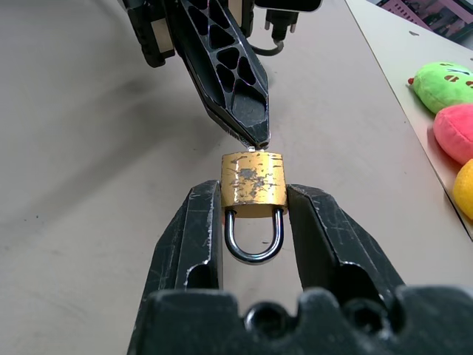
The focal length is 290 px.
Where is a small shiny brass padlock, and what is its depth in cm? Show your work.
Pixel: (253, 183)
Edges: (253, 151), (253, 263)
Apparent span = 263 - 151 = 112 px
Real span ≈ 3.8 cm
Distance = focal length · real span / apparent span = 290 · 3.8 / 112 = 9.8 cm
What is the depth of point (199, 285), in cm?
6.3
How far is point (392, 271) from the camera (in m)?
0.062
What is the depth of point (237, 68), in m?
0.120
